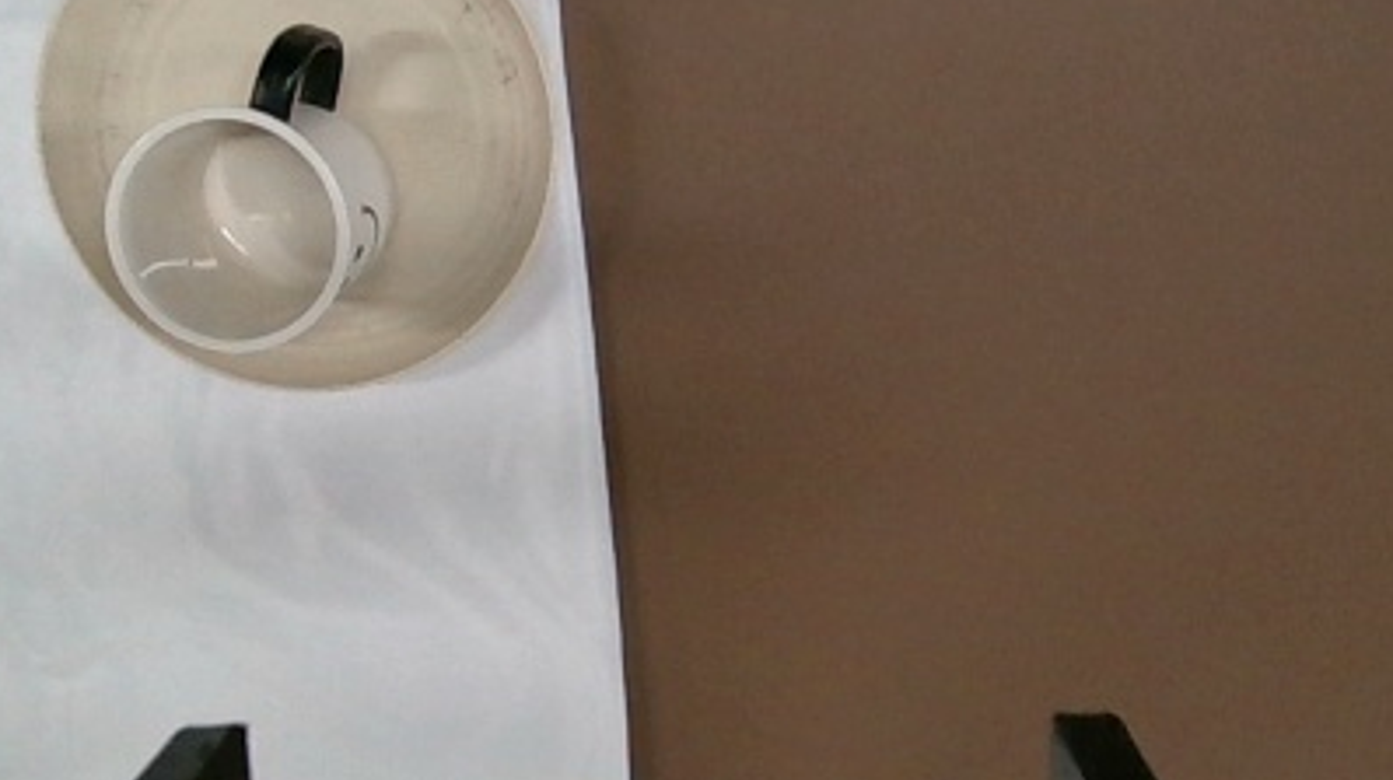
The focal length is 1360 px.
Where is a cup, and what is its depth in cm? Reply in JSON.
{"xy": [250, 218], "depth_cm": 61.1}
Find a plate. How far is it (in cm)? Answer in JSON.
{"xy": [169, 15], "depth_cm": 59.8}
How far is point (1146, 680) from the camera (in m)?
0.644
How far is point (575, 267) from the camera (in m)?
0.613
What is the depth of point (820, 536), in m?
0.637
